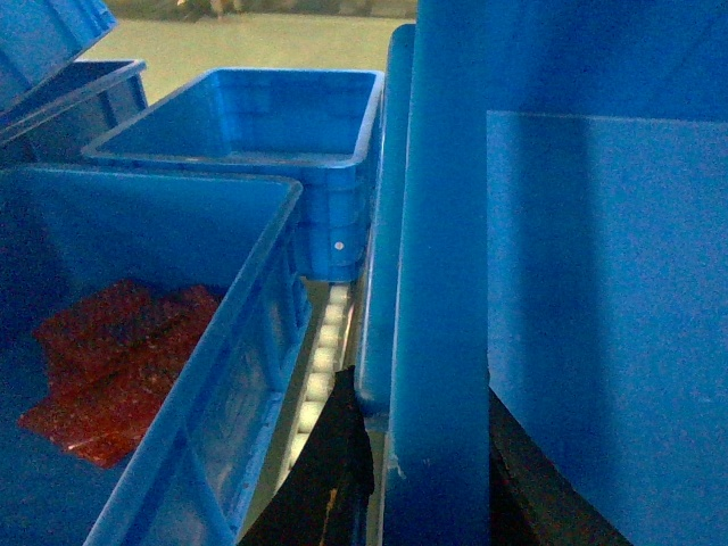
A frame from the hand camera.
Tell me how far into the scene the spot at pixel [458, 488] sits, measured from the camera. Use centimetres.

6.5 cm

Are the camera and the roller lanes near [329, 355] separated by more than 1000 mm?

No

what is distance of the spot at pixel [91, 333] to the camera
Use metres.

0.464 m

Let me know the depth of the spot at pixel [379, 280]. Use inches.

3.8 in

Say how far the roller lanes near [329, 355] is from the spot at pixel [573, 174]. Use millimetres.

329 mm

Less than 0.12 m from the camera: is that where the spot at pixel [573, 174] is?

No

